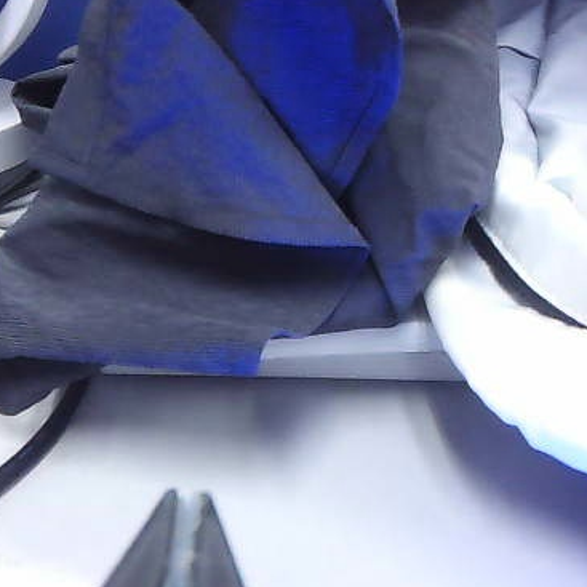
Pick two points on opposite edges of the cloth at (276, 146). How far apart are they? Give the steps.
Physical size ~ 16.7 cm
Opposite edges: (72, 69), (465, 218)
Size in the image = sqrt((465 - 72)**2 + (218 - 69)**2) = 420 px
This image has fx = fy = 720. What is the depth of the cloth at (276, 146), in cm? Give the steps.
Distance = focal length * physical size / size in the image = 720 * 16.7 / 420 = 28.6 cm
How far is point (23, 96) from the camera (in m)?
0.46
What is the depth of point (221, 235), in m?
0.30
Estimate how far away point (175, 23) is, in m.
0.27
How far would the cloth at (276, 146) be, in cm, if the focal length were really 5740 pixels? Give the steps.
Distance = focal length * physical size / size in the image = 5740 * 16.7 / 420 = 228.2 cm
